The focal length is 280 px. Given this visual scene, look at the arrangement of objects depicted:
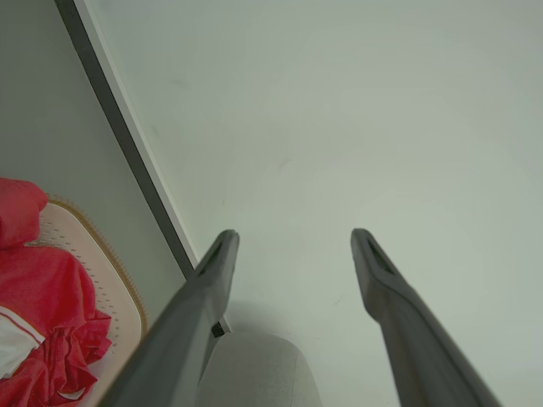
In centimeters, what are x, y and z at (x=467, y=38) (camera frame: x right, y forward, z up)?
(34.4, 46.3, 29.2)

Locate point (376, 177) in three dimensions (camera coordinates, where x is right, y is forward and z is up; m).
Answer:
(0.233, 0.598, 0.057)

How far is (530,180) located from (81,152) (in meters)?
0.929

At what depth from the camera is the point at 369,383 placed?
0.902m

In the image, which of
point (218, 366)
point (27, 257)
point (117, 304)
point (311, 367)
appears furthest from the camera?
point (311, 367)

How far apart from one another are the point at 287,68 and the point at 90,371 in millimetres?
606

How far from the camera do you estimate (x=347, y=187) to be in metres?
0.619

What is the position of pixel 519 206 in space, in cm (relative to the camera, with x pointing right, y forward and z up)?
(54.8, 56.5, -0.5)

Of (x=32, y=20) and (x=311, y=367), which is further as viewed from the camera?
(x=311, y=367)

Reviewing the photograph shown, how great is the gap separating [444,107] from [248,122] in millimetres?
390

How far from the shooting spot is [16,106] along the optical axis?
46.3 centimetres

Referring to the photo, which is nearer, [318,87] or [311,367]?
[318,87]

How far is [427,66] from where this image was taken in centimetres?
49.4

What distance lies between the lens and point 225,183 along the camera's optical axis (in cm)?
66.8

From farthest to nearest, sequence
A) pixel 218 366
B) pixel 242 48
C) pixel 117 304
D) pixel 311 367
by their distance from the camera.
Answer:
1. pixel 311 367
2. pixel 218 366
3. pixel 242 48
4. pixel 117 304

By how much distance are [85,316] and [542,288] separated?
1.007 metres

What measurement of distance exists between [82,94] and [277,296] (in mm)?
676

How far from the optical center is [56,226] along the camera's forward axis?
384 mm

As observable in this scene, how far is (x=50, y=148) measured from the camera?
508 millimetres

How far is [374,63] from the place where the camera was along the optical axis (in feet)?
1.668

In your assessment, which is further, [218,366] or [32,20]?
[218,366]

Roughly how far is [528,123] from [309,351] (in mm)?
835

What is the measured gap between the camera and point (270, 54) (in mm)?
535
